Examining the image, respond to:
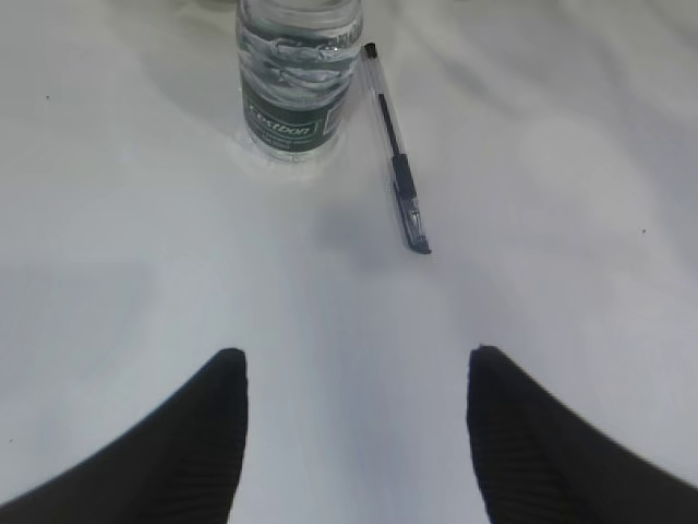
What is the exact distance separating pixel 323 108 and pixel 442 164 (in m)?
0.115

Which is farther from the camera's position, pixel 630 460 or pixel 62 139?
pixel 62 139

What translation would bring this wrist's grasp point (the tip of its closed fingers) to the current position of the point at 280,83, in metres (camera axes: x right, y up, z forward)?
(-0.035, 0.108, 0.134)

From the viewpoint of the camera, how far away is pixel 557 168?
0.374 metres

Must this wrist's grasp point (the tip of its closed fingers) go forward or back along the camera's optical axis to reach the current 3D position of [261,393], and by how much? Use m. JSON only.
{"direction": "forward", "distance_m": 0.191}

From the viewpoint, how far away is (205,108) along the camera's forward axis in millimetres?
348

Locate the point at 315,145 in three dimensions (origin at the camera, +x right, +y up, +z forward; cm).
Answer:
(-2.0, 5.9, 32.0)

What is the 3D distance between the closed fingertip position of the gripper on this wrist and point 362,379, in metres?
0.207

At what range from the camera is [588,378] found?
0.341 metres

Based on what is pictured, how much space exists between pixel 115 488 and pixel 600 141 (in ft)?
1.286

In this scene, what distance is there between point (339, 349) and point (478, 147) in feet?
0.548

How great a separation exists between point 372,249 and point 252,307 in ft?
0.272

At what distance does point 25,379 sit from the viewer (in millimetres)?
296

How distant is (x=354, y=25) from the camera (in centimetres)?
24.2

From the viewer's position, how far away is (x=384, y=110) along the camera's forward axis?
36.3cm

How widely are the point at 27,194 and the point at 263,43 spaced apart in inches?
7.18

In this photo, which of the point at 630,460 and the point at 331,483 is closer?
the point at 630,460

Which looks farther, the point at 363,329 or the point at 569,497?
the point at 363,329

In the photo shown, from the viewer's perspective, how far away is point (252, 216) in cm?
33.6

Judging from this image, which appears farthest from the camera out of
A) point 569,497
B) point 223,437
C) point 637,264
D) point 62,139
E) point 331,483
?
point 637,264

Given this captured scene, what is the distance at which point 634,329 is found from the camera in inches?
13.92

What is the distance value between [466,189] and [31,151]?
0.896ft

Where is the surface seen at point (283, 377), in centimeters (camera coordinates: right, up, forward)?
(-3.9, -7.8, 31.5)

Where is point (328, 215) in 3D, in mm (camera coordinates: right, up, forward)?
(-13, 19, 343)

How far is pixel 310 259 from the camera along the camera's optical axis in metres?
0.334

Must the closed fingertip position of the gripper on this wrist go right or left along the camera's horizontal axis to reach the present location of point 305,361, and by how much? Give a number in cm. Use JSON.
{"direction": "left", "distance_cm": 2.8}

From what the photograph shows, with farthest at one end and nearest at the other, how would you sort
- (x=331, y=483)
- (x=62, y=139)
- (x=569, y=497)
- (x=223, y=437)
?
(x=62, y=139), (x=331, y=483), (x=223, y=437), (x=569, y=497)
